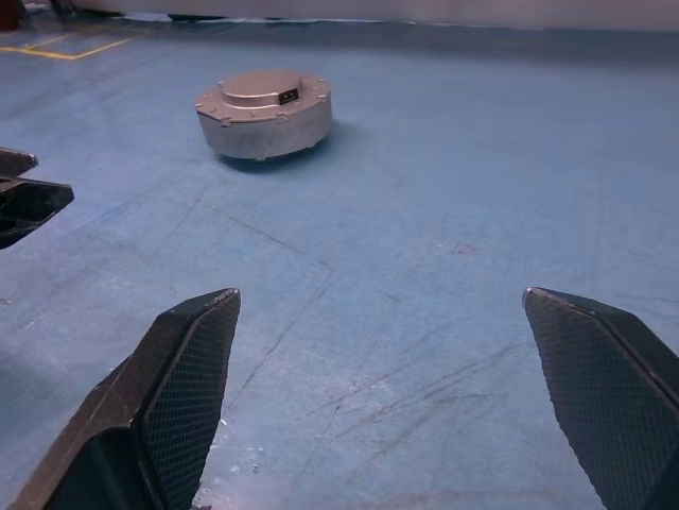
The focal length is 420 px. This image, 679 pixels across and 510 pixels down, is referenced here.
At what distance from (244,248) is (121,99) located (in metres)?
0.32

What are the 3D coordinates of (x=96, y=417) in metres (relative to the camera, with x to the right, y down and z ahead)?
(-0.035, 0.023, 0.060)

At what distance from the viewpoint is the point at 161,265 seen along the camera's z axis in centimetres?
24.2

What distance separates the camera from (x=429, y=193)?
27.2 centimetres

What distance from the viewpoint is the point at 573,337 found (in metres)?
0.08

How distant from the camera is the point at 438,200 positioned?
26.6cm

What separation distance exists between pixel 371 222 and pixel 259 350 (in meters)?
0.11

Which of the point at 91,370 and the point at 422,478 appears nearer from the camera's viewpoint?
the point at 422,478

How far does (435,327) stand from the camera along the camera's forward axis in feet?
0.62

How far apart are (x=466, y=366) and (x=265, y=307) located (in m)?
0.10

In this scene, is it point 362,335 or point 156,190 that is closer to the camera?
point 362,335

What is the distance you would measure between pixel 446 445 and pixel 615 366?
0.09 metres

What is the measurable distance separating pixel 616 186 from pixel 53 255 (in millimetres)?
350

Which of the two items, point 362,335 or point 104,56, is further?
point 104,56

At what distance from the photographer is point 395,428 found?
15.5 centimetres

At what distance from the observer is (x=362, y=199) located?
0.904 feet

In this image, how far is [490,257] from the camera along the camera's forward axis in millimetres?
222

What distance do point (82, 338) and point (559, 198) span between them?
0.908 feet

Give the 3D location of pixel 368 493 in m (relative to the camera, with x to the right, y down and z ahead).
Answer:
(0.011, 0.079, 0.139)

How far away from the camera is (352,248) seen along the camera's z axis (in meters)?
0.24

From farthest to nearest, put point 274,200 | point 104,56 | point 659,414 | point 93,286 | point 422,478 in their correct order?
point 104,56, point 274,200, point 93,286, point 422,478, point 659,414

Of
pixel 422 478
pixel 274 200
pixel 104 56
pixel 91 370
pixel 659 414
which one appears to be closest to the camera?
pixel 659 414

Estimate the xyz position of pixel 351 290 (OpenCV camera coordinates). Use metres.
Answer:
(0.008, 0.018, 0.212)
